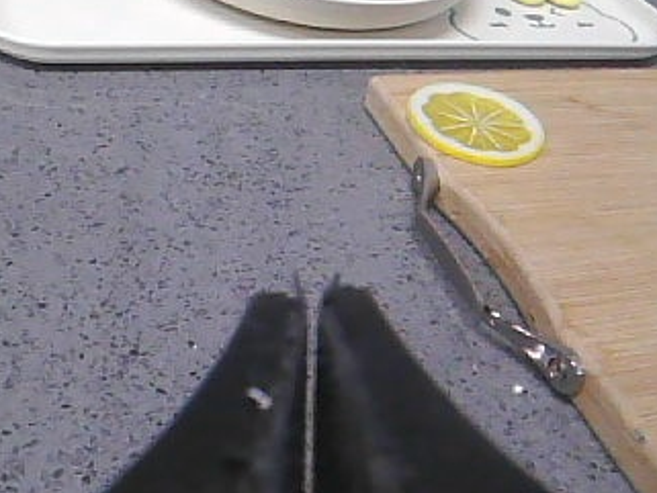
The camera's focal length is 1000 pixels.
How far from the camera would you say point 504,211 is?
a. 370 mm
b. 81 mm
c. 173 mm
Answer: a
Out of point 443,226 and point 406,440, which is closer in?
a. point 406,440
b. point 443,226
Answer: a
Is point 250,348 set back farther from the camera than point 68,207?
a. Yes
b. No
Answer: b
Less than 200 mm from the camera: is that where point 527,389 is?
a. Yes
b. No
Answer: b
